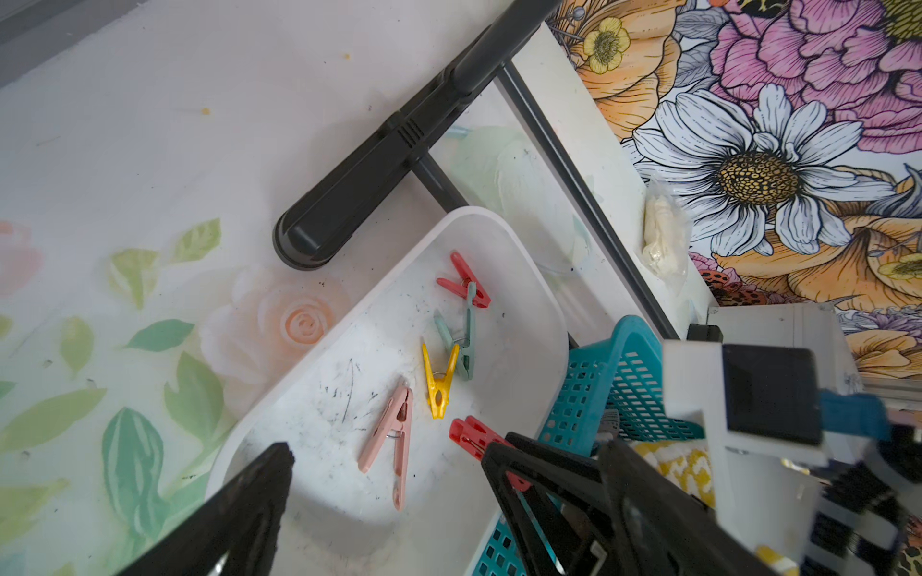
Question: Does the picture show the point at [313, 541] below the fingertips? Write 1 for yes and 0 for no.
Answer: 1.

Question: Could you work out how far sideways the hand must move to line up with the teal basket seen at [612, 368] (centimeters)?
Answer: Probably 11.9 centimeters to the right.

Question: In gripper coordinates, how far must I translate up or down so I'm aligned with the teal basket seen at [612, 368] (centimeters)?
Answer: Go 7.5 centimeters down.

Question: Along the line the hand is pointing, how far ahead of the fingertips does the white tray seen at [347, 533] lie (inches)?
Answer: Approx. 2.4 inches.

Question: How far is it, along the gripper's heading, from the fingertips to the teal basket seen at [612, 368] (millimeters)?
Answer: I'd say 122 millimeters.

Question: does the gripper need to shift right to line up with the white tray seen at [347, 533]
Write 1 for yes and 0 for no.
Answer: 0

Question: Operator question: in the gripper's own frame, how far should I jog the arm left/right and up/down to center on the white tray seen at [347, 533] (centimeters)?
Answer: Move the gripper 7.0 centimeters to the left and 15.4 centimeters down.

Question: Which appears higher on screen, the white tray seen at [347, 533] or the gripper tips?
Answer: The gripper tips are higher in the photo.

